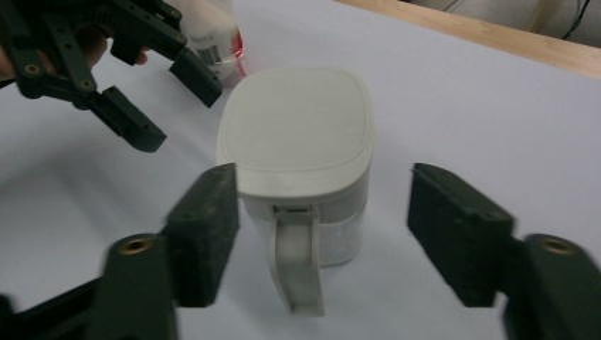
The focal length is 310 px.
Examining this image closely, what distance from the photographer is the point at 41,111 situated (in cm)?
36.9

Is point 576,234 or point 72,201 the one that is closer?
point 576,234

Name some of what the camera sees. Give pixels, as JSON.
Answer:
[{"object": "container", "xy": [298, 128]}]

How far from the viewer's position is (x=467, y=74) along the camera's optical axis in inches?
12.78

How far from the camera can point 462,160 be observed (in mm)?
259

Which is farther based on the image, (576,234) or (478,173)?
(478,173)

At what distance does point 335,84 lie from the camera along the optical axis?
0.18 metres

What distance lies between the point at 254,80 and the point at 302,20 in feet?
0.96

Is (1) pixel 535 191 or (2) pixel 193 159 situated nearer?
(1) pixel 535 191

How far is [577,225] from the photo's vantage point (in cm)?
21.3

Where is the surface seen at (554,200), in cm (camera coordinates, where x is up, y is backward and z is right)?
(-2.2, -22.7, 19.0)

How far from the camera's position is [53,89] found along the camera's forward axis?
0.603ft

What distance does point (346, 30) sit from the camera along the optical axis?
0.41m

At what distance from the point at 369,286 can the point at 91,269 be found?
0.686 feet

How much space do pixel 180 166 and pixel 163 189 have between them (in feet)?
0.09

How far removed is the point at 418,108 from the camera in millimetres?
302

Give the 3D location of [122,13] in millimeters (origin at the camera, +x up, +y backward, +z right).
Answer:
(113, -219, -127)

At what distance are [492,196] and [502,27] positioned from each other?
0.983 ft
